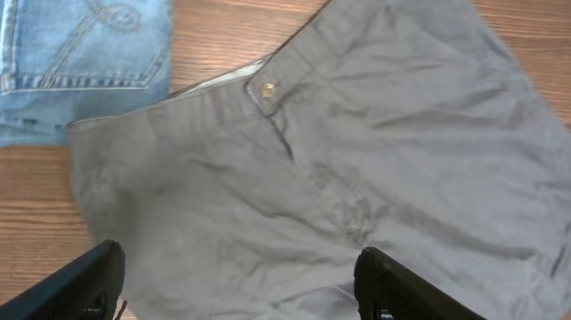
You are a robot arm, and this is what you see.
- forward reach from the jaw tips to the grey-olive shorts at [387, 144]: 27.6 centimeters
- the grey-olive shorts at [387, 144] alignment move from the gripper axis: 16.8 centimeters right; 10.2 centimeters down
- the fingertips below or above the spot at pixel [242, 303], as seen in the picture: above
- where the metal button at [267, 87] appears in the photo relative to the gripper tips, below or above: above
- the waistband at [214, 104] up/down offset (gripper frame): 4.8 centimeters down
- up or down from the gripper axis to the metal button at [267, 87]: down
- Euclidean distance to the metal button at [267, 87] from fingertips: 28.0 centimeters
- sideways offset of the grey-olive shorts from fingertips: 16.8 centimeters right
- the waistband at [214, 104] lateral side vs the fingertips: left
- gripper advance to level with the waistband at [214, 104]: 25.9 centimeters
